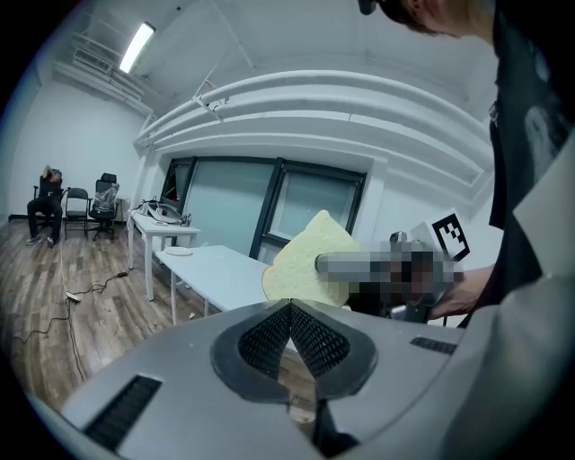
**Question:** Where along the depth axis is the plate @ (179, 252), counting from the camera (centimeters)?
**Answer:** Roughly 70.7 cm.

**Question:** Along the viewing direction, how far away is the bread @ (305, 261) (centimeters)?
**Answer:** Roughly 17.1 cm.

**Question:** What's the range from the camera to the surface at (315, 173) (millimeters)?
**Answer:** Roughly 1290 mm.

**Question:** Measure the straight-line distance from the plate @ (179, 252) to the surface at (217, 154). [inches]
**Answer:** Roughly 62.5 in.

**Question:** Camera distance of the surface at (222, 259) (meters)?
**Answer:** Roughly 0.878 m.

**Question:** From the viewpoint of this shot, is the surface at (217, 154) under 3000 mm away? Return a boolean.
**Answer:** True

